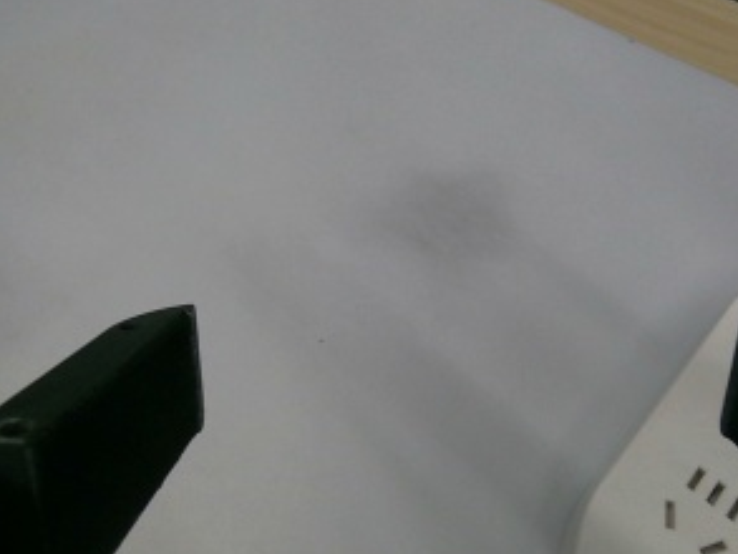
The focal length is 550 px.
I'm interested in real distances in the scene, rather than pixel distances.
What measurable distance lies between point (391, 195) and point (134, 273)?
0.131m

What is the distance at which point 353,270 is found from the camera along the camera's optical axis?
253 mm

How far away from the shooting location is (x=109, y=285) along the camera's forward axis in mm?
272

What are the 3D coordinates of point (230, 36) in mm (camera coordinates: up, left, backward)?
(155, 88, -359)

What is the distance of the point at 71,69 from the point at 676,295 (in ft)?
1.247

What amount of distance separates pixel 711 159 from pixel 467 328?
0.147 meters

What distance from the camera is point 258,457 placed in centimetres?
21.7

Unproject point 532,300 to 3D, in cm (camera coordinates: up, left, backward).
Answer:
(-1.0, -7.0, -23.0)

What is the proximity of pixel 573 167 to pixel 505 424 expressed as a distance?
0.133 meters

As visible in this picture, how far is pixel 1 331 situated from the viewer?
0.883 feet

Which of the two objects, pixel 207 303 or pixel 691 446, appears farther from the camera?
pixel 207 303

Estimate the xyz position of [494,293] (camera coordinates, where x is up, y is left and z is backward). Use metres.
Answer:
(-0.007, -0.055, -0.235)

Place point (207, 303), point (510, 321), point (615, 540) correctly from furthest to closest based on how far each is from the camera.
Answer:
1. point (207, 303)
2. point (510, 321)
3. point (615, 540)

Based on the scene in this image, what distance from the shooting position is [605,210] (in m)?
0.247

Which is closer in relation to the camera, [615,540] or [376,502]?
[615,540]

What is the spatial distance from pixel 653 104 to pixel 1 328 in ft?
1.121

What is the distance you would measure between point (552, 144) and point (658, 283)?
8.9cm

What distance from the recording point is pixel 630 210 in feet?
0.804

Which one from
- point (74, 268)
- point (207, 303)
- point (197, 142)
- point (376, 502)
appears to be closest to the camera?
point (376, 502)

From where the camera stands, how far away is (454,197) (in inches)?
10.42

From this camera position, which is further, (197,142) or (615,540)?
(197,142)

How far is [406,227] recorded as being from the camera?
26.0 cm

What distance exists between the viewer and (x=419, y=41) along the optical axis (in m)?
0.328
